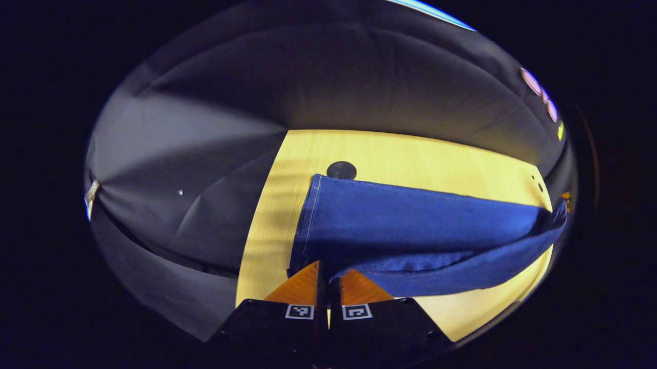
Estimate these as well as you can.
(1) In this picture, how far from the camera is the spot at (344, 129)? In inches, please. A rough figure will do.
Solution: 15 inches
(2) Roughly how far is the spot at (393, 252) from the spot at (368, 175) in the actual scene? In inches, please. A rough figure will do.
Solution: 7 inches
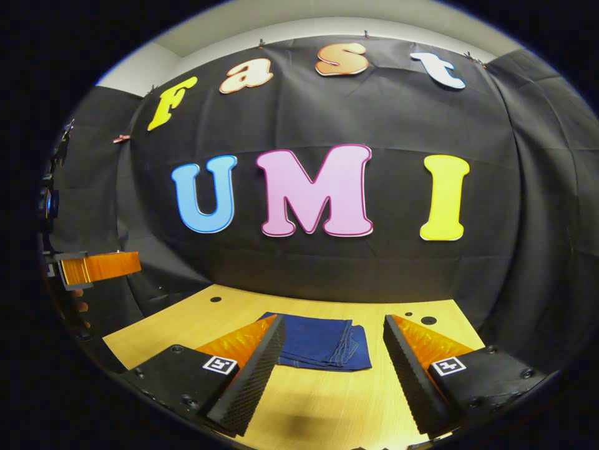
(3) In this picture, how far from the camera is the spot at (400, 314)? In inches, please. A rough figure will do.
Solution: 21 inches
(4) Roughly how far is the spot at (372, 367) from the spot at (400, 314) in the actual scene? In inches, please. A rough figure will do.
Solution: 11 inches
